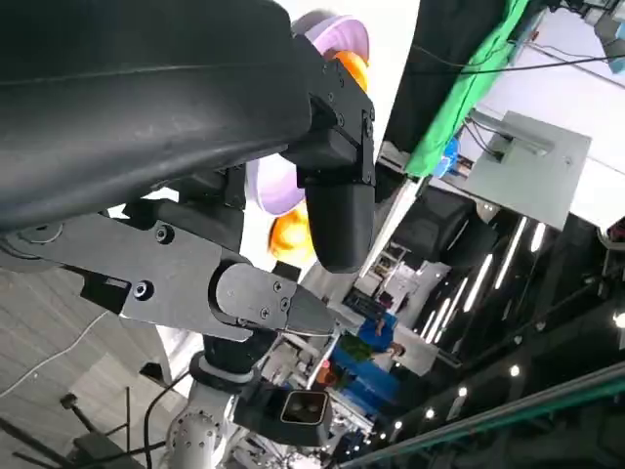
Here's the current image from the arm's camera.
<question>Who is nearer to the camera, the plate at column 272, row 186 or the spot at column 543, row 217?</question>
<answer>The plate at column 272, row 186</answer>
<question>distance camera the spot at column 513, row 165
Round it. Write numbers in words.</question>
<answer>One hundred forty-six centimetres</answer>
